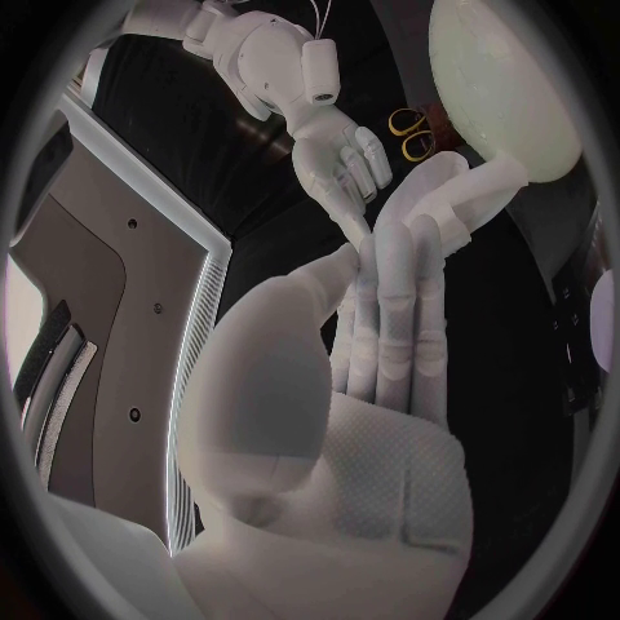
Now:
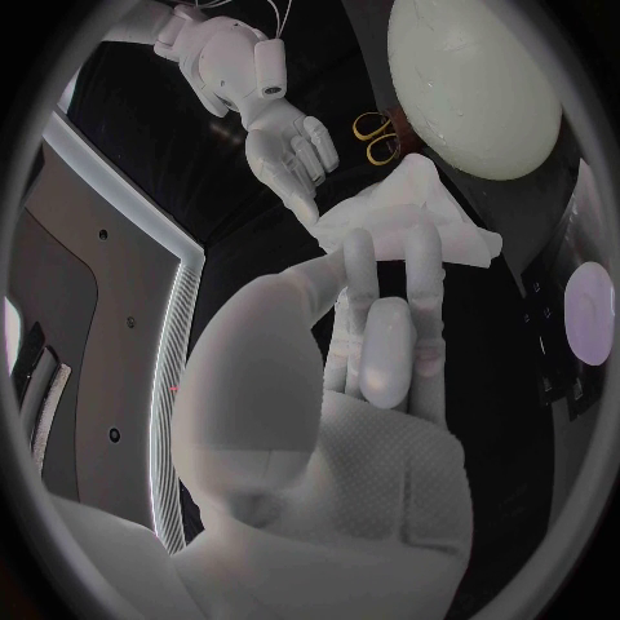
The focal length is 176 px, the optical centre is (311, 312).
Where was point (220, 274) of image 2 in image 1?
[247, 267]
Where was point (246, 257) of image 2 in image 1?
[273, 251]
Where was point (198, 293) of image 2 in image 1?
[224, 284]
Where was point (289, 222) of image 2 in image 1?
[317, 221]
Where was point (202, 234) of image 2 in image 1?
[229, 227]
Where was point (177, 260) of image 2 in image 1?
[205, 251]
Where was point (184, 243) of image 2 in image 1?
[211, 235]
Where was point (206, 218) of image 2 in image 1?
[233, 212]
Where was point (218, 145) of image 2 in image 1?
[247, 140]
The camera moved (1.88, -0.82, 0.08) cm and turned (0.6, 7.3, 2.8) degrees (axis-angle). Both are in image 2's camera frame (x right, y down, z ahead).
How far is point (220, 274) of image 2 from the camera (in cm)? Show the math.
Match in image 1: (247, 267)
Lens distortion: too large to triangulate
Depth ≈ 114.1 cm
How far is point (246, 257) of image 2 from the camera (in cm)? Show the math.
Match in image 1: (273, 251)
Lens distortion: too large to triangulate
Depth ≈ 102.7 cm
